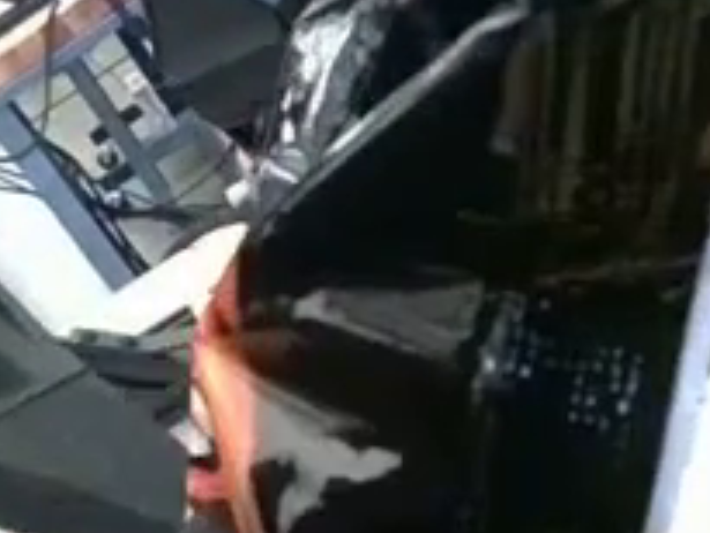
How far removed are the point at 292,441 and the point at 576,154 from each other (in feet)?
0.089

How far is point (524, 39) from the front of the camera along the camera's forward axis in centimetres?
6.7

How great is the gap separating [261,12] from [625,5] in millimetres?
427

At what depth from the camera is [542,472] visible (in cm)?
7.2

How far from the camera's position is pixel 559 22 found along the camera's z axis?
2.60 inches

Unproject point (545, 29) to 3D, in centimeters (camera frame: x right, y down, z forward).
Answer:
(1.1, -1.3, 6.6)

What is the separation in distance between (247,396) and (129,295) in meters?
0.627

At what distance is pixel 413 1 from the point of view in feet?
0.249

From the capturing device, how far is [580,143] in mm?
68

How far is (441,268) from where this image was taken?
2.84 inches

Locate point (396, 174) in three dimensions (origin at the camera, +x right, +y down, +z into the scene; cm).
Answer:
(0.2, -0.6, 7.2)

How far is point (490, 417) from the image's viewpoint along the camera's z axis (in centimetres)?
7.2

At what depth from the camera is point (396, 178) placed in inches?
2.83

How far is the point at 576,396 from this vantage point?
7.1cm

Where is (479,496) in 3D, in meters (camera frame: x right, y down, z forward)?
(0.008, 0.015, 0.073)
